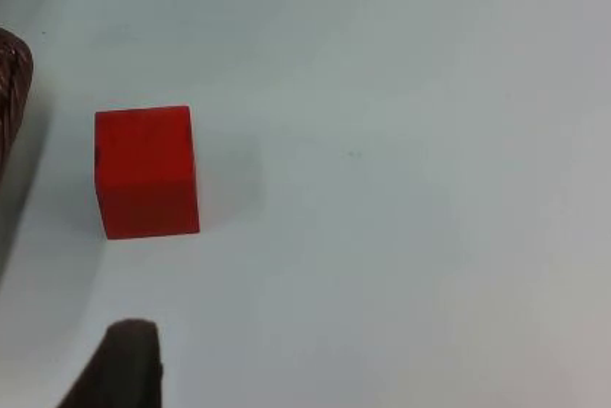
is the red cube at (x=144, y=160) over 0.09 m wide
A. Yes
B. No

B

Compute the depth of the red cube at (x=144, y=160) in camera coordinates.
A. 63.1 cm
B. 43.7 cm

B

